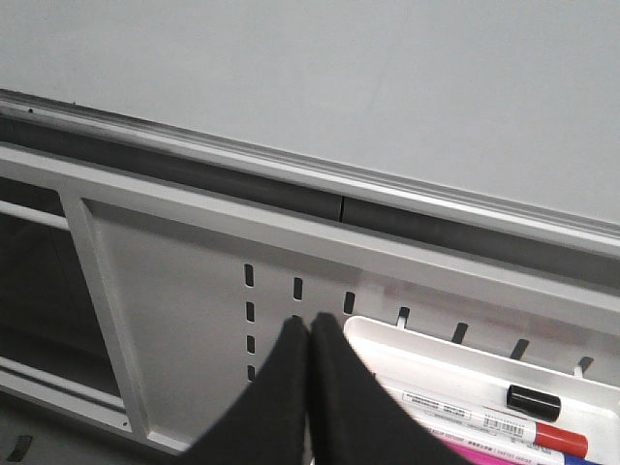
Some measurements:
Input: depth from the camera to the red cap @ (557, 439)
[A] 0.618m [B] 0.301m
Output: [B]
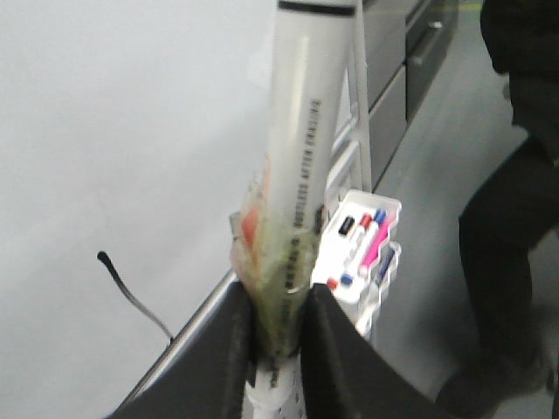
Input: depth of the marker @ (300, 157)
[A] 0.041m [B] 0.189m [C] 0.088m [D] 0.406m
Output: [C]
